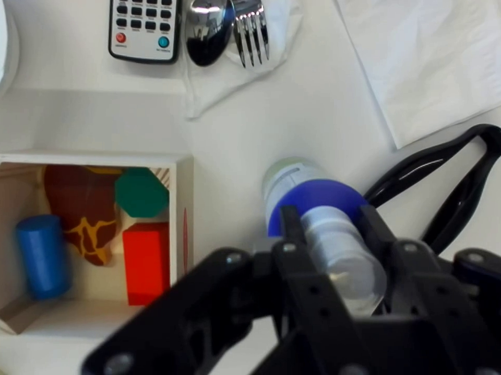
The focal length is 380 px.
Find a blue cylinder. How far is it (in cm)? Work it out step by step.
Location: (38, 228)
Edge pixels: (35, 216), (53, 297)
Size in pixels = √((53 − 35)² + (297 − 216)²) = 83 px
Actual size ≈ 6.5 cm
Depth = focal length × actual size / size in pixels = 380 × 6.5 / 83 = 29.8 cm
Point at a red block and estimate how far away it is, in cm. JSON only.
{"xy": [145, 237], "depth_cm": 29.2}
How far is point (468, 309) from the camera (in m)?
0.09
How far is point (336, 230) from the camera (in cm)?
14.8
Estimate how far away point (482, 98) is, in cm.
30.2
